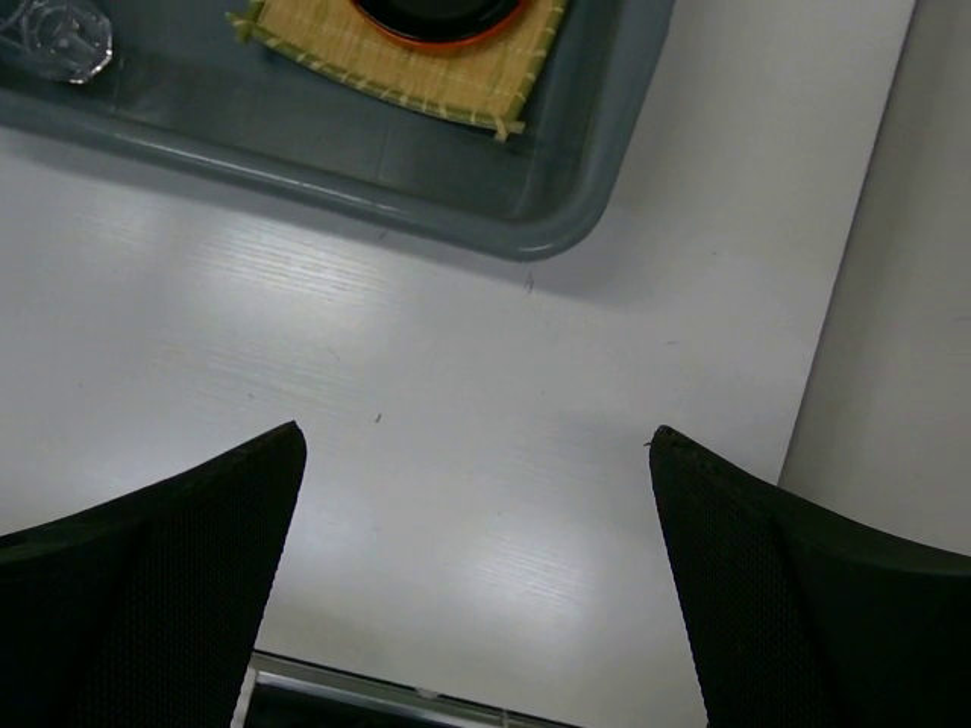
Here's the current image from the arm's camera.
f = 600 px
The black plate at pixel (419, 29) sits 16.4 inches from the camera.
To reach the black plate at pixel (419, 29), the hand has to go left.
